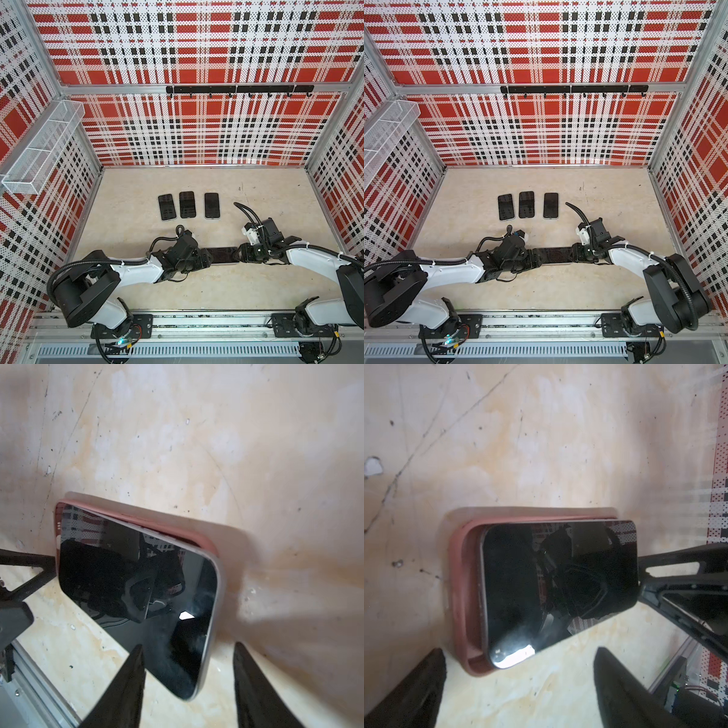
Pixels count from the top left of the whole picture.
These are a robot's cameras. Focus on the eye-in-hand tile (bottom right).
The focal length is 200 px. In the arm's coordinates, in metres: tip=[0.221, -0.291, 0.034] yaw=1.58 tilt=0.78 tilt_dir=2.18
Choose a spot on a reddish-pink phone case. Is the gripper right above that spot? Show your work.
Reddish-pink phone case: pixel (462, 585)
Spot straight below the gripper: (502, 650)
Error right in the image ≈ -0.016 m
Error up in the image ≈ 0.032 m
Image right, in the arm's axes = (cos(yaw), sin(yaw)) = (cos(1.58), sin(1.58)) = (-0.009, 1.000)
Image up, in the arm's axes = (-sin(yaw), cos(yaw)) = (-1.000, -0.009)
Move = error right × image right + error up × image up = -0.016 × (-0.009, 1.000) + 0.032 × (-1.000, -0.009) = (-0.032, -0.016) m
New position = tip + move = (0.221, -0.291) + (-0.032, -0.016) = (0.189, -0.307) m
Distance to move = √((-0.032)² + (-0.016)²) = 0.036 m
Lined up (within 0.02 m)? 0.036 ≥ 0.02, so no
